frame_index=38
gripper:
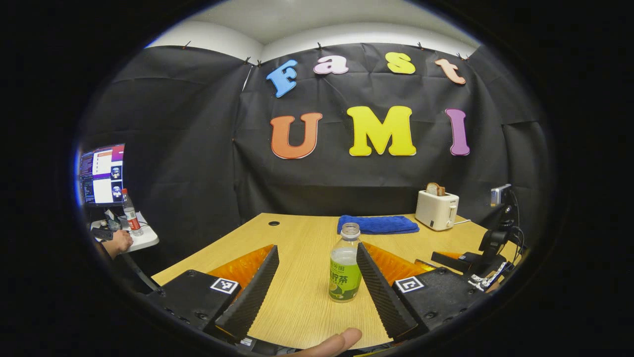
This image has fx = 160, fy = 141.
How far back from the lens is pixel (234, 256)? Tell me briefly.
Estimated at 36.9 cm.
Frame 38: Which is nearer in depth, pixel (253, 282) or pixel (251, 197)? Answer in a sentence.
Pixel (253, 282) is closest.
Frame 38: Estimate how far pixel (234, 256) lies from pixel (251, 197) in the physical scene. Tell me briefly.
roughly 52.4 cm
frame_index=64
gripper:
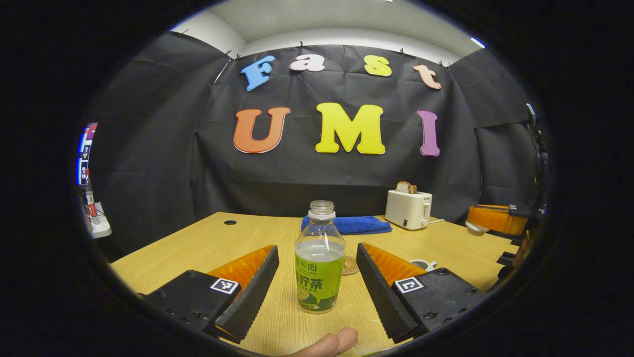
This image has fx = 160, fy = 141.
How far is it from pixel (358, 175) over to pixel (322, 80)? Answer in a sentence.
They're about 60.4 cm apart.
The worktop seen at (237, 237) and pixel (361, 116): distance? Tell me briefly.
Around 75.9 cm, point to point.
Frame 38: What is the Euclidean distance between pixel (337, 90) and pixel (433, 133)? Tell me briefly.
approx 56.0 cm
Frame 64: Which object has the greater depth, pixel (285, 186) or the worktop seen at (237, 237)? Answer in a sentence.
I'd go with pixel (285, 186).
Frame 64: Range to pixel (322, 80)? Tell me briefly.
Depth: 68.8 cm.
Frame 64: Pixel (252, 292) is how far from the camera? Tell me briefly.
Depth: 6.9 cm.
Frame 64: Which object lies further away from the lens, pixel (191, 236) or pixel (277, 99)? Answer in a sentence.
Pixel (277, 99) is the more distant one.
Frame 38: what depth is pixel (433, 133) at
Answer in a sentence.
It's about 59.8 cm away.
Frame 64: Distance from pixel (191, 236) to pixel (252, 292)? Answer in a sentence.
My estimate is 45.9 cm.
